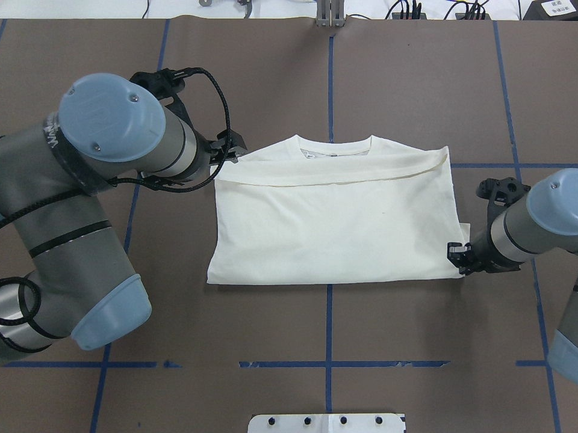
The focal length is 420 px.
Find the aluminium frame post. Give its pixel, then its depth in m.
(330, 13), 0.992 m
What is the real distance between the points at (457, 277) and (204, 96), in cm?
67.8
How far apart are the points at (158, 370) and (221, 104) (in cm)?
56.6
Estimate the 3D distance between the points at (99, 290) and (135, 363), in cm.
43.5
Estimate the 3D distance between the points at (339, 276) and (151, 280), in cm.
36.0
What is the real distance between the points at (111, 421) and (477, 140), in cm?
88.9
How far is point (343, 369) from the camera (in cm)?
75.7
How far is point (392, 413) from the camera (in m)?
0.719
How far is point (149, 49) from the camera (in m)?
1.000
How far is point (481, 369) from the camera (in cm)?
75.6
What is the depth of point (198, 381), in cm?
74.1
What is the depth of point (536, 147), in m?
0.925
